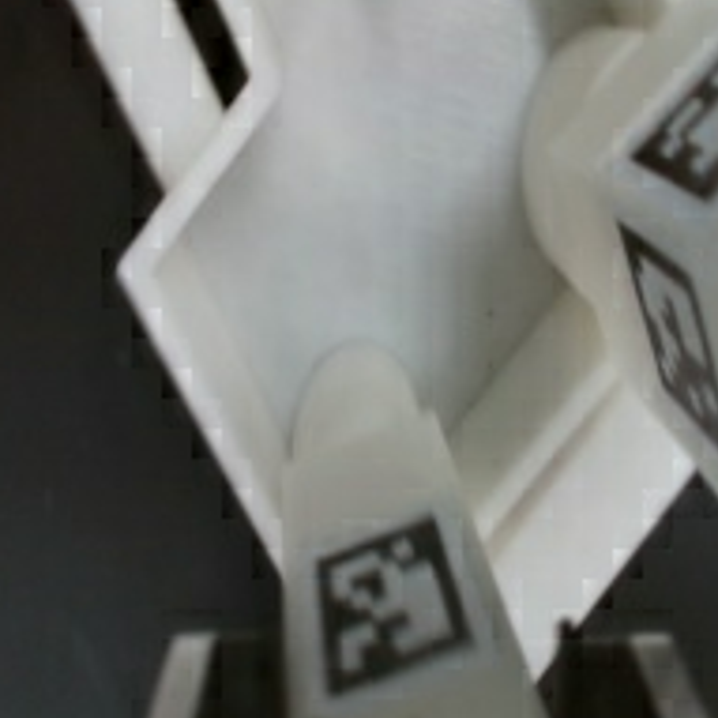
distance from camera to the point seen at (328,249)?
14.0cm.
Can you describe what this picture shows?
Pale gripper fingers with square black-and-white markers reach over an empty-looking white tray with raised edges, set against a dark surface.
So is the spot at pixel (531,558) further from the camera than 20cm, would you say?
No.
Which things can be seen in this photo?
White tray, gripper fingers with black-and-white markers, dark surface
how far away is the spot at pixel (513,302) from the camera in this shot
14.7cm.
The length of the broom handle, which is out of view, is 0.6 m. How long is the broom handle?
The broom handle is 0.6 m long.
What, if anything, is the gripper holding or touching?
Seemingly nothing held; fingers are over a white tray
